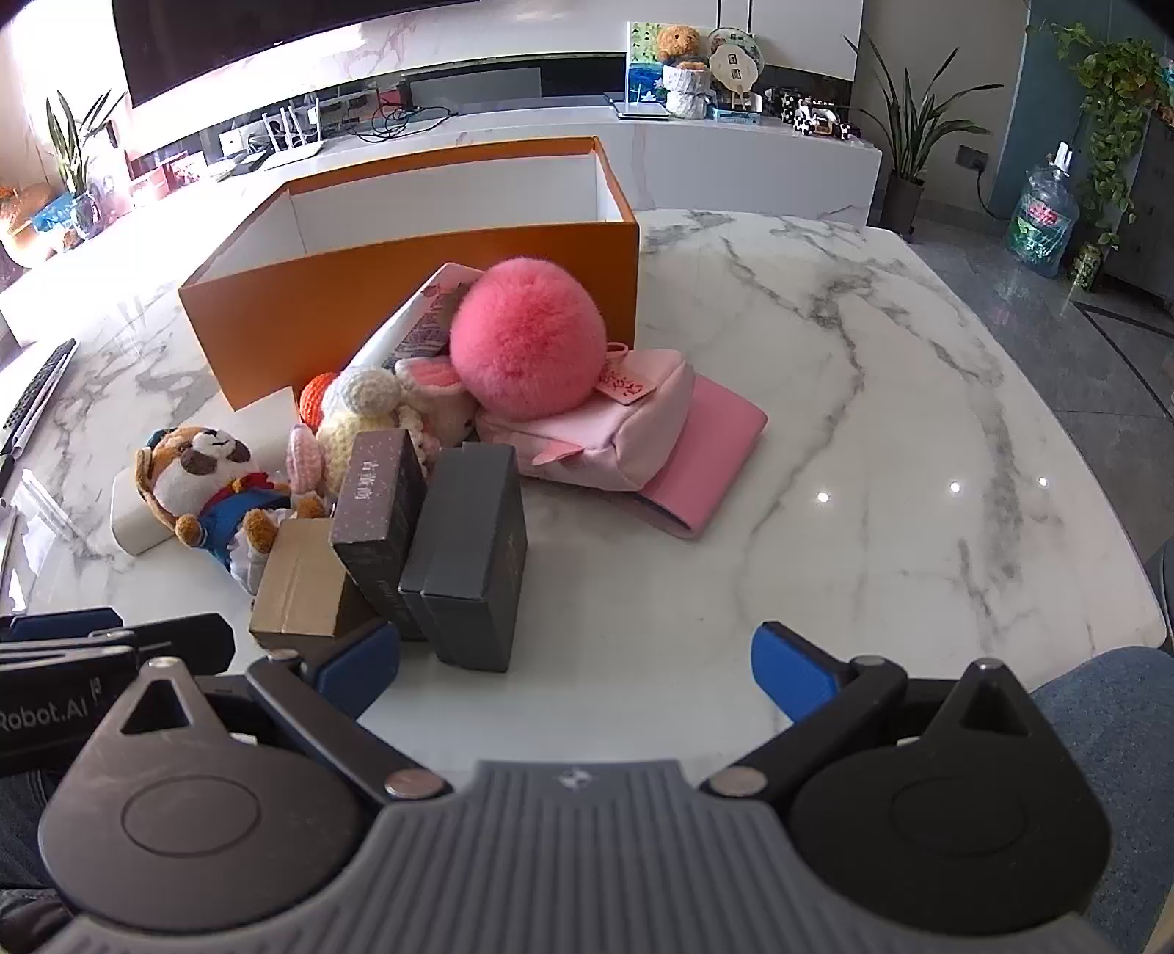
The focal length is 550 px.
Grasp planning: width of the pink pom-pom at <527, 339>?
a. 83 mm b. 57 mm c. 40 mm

a

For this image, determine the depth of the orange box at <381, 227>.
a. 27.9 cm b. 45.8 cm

b

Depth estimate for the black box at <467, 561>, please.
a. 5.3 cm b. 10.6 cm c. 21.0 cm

c

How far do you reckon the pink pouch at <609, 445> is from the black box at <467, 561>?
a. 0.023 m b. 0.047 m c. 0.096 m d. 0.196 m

c

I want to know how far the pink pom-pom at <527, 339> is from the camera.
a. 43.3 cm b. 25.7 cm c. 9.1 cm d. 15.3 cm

b

